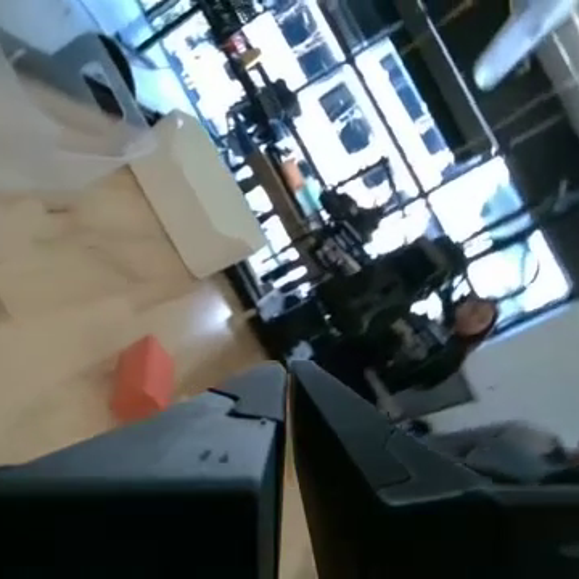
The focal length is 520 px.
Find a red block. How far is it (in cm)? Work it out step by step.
Position in the image: (143, 386)
Edge pixels: (116, 378), (172, 378)
Apparent size = 172 − 116 = 56 px
Real size ≈ 4.0 cm
Distance from the camera = focal length × real size ÷ apparent size = 520 × 4.0 ÷ 56 = 37.1 cm
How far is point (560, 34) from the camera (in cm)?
357.2
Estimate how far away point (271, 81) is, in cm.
423.7
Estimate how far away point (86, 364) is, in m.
0.355
